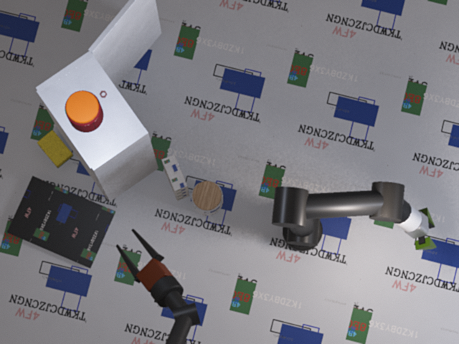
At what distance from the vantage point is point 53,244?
4606mm

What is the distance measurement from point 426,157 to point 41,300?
112.7 cm

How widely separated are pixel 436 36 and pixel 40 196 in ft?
3.88

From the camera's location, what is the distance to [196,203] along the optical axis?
14.875ft

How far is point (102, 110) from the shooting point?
13.478 ft

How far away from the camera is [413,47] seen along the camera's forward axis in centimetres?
470.4

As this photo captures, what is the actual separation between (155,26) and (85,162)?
1.955 feet

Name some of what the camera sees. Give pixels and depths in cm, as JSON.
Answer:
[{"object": "book", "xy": [61, 221], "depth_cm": 461.5}, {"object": "sponge", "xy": [55, 148], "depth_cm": 462.5}]

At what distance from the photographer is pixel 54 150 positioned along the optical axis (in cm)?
462.4

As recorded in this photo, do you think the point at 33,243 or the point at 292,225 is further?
the point at 33,243

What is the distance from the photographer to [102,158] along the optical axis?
4.10 metres

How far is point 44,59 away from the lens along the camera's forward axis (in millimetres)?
4702

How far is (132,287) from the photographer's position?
4.60 m

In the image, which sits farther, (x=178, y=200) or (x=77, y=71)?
(x=178, y=200)

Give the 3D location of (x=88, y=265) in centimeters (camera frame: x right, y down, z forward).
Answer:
(-38.4, 25.5, 459.6)

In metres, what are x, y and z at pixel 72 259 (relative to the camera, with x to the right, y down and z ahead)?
(-0.427, 0.237, 4.599)

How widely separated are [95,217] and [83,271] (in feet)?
0.50
